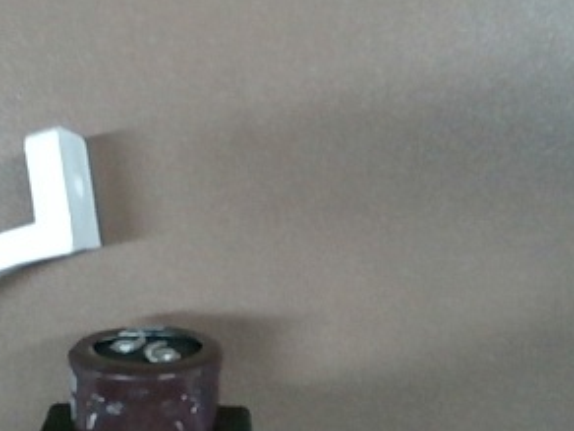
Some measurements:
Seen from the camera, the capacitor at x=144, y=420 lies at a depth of 0.136 m.
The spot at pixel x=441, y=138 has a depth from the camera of 0.177 m.
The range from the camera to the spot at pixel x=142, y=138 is 0.171 m.
